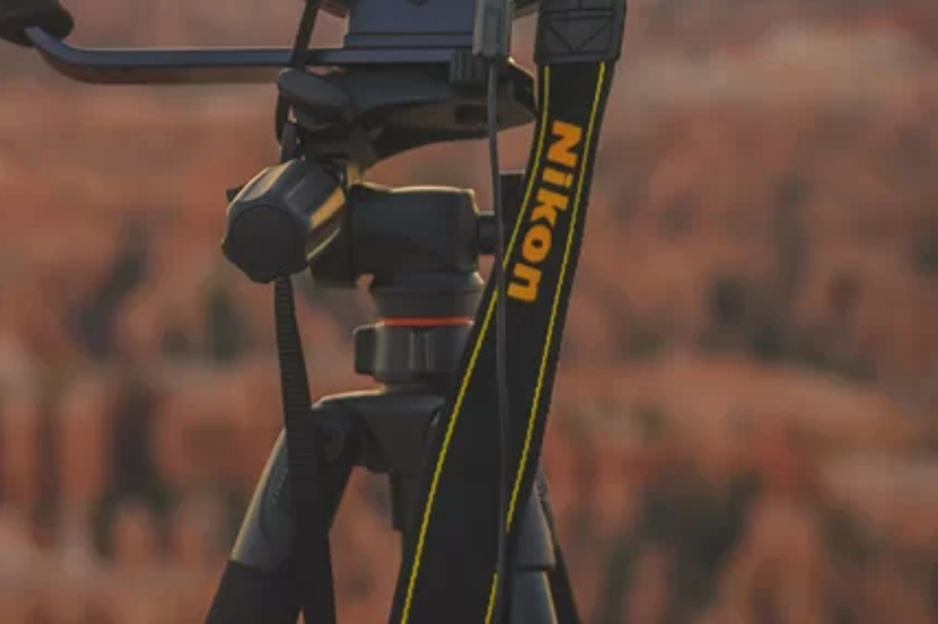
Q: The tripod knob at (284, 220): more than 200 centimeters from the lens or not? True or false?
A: False.
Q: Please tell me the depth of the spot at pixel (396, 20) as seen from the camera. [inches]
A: Maybe 48.5 inches.
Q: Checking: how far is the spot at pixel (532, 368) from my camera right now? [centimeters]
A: The spot at pixel (532, 368) sits about 116.1 centimeters away.
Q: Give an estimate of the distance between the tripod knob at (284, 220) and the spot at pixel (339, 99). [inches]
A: Just about 3.1 inches.
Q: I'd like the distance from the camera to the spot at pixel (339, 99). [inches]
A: Maybe 47.2 inches.
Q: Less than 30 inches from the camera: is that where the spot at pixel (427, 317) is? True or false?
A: False.
